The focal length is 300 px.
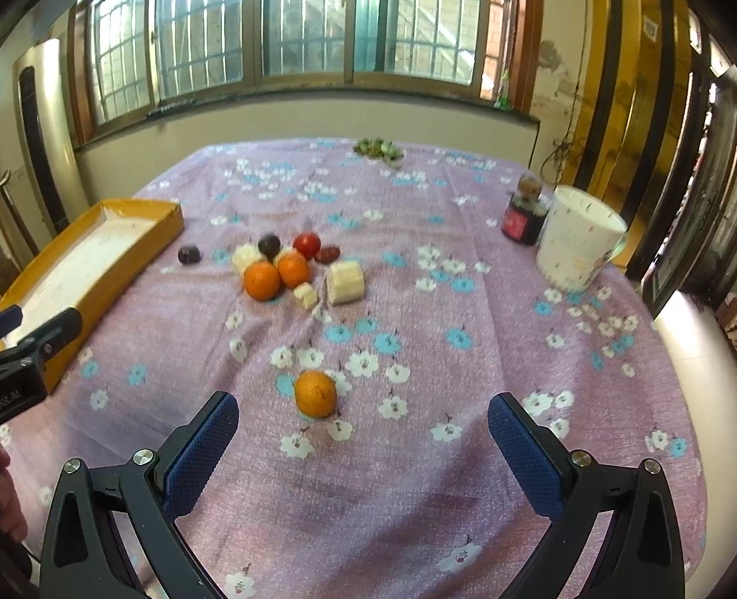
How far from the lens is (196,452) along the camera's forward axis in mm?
70

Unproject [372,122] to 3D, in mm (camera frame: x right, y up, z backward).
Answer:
(22, 790, -1165)

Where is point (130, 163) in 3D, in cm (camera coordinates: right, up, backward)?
(-140.2, 82.4, -120.4)

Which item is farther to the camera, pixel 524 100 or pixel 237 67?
pixel 237 67

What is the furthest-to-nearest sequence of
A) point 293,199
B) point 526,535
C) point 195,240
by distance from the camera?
point 293,199 → point 195,240 → point 526,535

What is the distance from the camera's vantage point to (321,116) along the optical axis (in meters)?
1.149

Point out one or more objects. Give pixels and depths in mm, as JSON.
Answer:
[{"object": "lone orange", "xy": [315, 393], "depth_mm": 175}, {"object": "dark plum", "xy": [269, 246], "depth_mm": 280}, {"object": "red tomato-like fruit", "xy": [307, 245], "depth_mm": 299}]

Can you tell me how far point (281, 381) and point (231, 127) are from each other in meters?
1.436

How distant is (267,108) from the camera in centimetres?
111.1

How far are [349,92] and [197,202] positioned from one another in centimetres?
100.7

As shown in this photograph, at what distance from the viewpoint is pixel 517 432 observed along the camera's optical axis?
0.083 m

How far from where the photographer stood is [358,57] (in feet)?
3.455

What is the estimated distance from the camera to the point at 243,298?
0.878 feet

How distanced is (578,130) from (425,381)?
1556mm

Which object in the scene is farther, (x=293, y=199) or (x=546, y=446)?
(x=293, y=199)

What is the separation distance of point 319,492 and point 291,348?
114 mm

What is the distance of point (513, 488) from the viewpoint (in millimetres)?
152

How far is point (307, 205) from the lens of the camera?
40.7cm
